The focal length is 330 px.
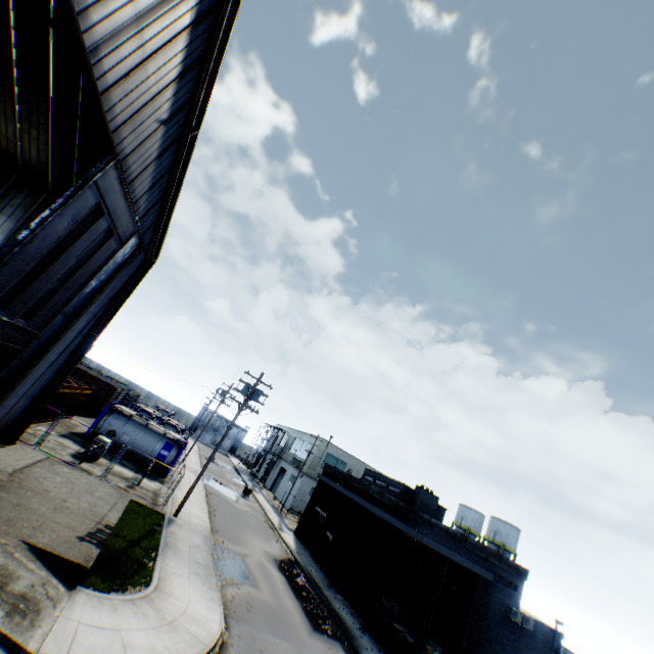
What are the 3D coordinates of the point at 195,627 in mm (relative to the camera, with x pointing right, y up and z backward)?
(-4398, -10080, -10953)

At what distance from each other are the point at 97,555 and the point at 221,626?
5.05 metres

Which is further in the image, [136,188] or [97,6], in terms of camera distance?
[136,188]

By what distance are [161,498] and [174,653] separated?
1371 cm

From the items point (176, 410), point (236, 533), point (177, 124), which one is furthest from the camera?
point (176, 410)

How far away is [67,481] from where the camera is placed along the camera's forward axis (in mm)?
14938

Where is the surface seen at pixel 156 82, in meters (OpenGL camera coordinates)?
(-4.97, 7.15, -9.55)

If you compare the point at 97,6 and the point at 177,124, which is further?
the point at 177,124

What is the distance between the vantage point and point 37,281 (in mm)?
9938

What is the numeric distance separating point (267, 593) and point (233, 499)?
59.1ft

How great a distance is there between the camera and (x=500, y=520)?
47.4 m

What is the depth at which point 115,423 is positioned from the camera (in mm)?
25719

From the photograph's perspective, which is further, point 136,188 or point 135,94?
point 136,188

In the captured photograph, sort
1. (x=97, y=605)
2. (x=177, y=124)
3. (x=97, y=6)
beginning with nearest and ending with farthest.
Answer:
(x=97, y=6) → (x=97, y=605) → (x=177, y=124)

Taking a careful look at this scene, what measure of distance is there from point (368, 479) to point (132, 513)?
22.2 metres

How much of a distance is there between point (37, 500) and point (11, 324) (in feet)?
22.5

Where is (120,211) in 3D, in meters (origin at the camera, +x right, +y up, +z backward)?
(-7.39, 4.14, -11.68)

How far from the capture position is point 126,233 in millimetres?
13109

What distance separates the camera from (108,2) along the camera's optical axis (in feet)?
22.2

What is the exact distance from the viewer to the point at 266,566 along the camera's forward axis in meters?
20.4

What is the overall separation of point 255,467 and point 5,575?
55536 mm

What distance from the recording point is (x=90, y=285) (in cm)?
1346

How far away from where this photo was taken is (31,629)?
7613 mm
